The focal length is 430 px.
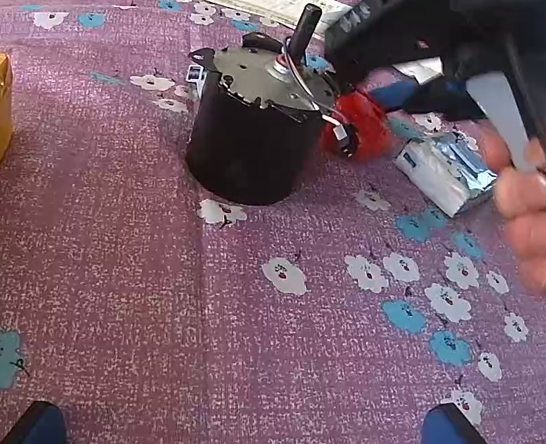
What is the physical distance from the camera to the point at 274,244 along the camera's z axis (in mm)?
183

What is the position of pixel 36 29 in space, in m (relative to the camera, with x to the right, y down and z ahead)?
(-0.167, -0.148, 0.254)

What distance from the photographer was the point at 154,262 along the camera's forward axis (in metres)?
0.155

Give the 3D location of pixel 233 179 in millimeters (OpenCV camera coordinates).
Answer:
(-17, -19, 189)

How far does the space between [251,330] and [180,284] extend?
3.1 centimetres

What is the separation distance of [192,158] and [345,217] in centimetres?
8.0

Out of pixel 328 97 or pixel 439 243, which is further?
pixel 439 243

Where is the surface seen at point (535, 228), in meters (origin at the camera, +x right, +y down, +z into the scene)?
(0.098, -0.001, 0.137)

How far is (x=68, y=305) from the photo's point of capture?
0.426ft

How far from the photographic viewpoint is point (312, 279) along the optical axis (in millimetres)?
175

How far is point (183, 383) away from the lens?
0.125 m

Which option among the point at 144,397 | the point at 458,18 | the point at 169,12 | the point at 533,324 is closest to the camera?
the point at 144,397

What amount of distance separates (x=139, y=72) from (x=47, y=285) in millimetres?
165

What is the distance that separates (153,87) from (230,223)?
0.114 metres

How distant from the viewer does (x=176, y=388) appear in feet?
0.403

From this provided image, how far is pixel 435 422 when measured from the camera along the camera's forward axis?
0.101 metres

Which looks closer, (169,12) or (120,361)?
(120,361)

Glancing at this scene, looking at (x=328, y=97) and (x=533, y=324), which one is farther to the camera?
(x=533, y=324)

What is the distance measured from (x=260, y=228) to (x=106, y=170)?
0.245 feet

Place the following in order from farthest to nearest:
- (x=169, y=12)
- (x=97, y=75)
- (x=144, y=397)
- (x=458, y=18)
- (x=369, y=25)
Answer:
(x=169, y=12) > (x=97, y=75) > (x=369, y=25) > (x=458, y=18) > (x=144, y=397)

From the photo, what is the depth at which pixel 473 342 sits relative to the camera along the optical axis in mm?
181

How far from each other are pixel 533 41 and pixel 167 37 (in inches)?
10.06

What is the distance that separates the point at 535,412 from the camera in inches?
6.43
